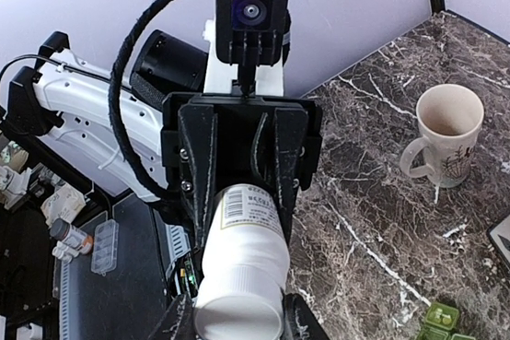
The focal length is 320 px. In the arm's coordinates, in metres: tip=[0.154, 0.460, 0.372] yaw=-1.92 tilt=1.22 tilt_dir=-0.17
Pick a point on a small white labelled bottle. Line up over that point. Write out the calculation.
Small white labelled bottle: at (238, 308)
Going straight down, the gripper lands at: (238, 308)
Gap right in the image ≈ 0.006 m
Gap up in the image ≈ -0.003 m
Image right, in the arm's axes = (cos(yaw), sin(yaw)) = (cos(-1.92), sin(-1.92)) = (-0.342, -0.940)
Image up, in the arm's axes = (-sin(yaw), cos(yaw)) = (0.940, -0.342)
Move = gap right * image right + gap up * image up = 0.006 * (-0.342, -0.940) + (-0.003) * (0.940, -0.342) = (-0.005, -0.005) m
Target = tip + move = (0.154, 0.460) + (-0.005, -0.005) = (0.149, 0.455) m
Length of the move = sqrt((-0.005)^2 + (-0.005)^2) = 0.007 m
Lined up to begin with (within 0.02 m)? 0.007 < 0.02, so yes
